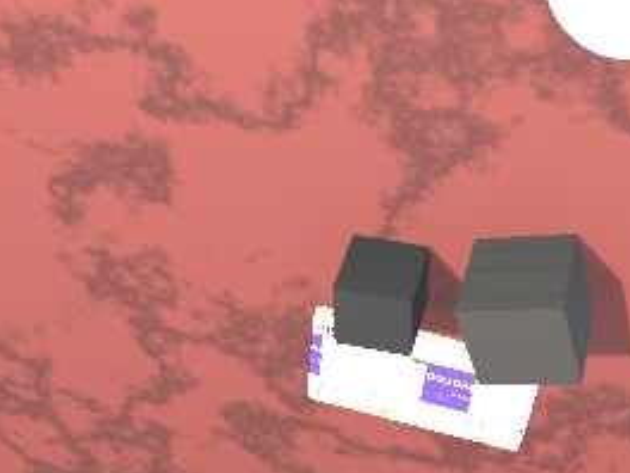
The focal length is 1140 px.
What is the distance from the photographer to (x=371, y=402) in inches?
17.54

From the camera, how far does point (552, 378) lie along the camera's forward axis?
357 millimetres

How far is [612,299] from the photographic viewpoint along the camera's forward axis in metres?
0.374

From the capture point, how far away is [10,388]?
51.1 cm

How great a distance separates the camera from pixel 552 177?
0.348 m

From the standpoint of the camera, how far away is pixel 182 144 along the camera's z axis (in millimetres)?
384

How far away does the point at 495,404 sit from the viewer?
42.5cm

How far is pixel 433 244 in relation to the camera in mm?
381
